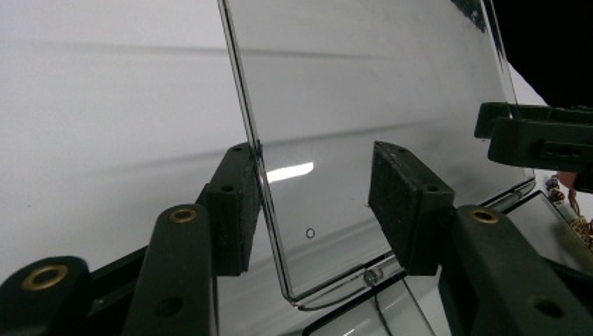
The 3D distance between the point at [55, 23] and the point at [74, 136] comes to 0.072 m.
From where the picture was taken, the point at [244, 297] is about 0.123 m away.
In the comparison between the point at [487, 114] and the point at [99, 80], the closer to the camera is the point at [99, 80].
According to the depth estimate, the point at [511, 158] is 0.153 m from the camera.
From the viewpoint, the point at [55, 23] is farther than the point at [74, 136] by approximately 0.026 m.
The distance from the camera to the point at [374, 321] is 0.140 m.
